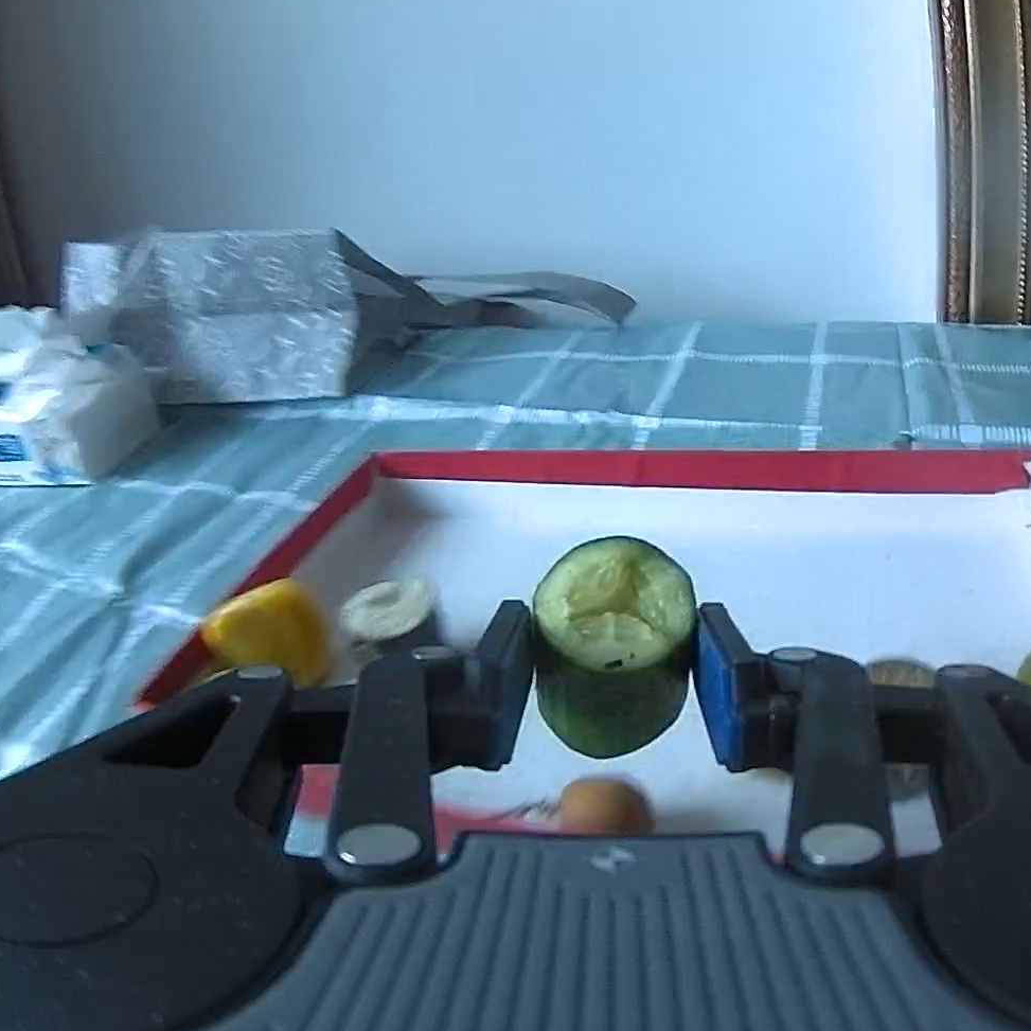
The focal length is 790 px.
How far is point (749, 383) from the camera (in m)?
0.490
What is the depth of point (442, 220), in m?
0.788
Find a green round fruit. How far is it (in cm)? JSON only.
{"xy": [612, 610], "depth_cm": 13.0}
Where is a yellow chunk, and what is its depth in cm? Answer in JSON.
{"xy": [277, 624], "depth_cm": 25.9}
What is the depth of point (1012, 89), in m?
0.515
